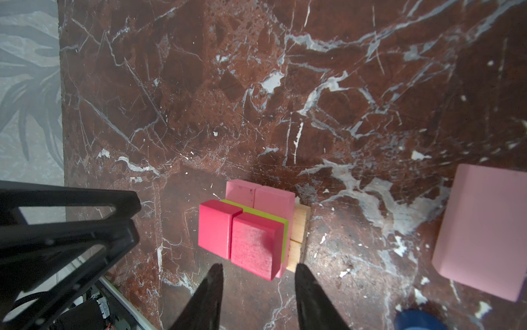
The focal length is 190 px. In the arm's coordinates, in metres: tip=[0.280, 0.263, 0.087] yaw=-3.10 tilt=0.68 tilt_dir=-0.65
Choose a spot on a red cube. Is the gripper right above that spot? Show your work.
Red cube: at (218, 212)
Where the gripper would land: (269, 257)
Gap right in the picture ≈ -0.039 m
Gap up in the picture ≈ 0.019 m
Picture right, in the arm's axes = (cos(yaw), sin(yaw)) = (cos(-3.10), sin(-3.10)) = (-0.999, -0.042)
Picture up, in the arm's axes = (-sin(yaw), cos(yaw)) = (0.042, -0.999)
Move = gap right × picture right + gap up × picture up = -0.039 × (-0.999, -0.042) + 0.019 × (0.042, -0.999) = (0.040, -0.017) m
Goal = tip + move = (0.280, 0.263) + (0.040, -0.017) = (0.320, 0.246) m
Length of the move = √(0.040² + (-0.017)²) = 0.043 m
Lined up (within 0.02 m)? 0.043 ≥ 0.02, so no
